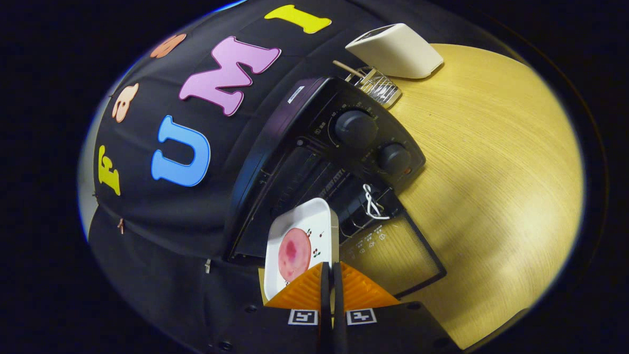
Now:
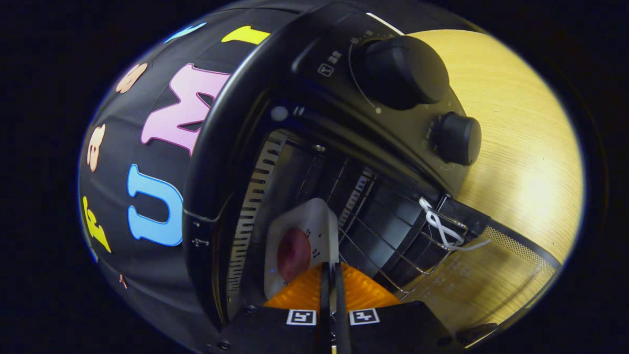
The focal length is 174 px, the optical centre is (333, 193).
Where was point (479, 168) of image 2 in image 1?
[427, 179]
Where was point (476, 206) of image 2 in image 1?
[412, 203]
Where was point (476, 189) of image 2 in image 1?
[417, 192]
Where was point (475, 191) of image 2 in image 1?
[416, 193]
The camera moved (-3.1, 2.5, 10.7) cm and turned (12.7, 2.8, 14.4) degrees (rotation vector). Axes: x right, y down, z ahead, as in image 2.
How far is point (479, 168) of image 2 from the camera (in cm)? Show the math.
Match in image 1: (427, 179)
Lens distortion: too large to triangulate
Estimated depth ≈ 13.2 cm
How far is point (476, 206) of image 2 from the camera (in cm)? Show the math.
Match in image 1: (412, 203)
Lens distortion: too large to triangulate
Estimated depth ≈ 12.9 cm
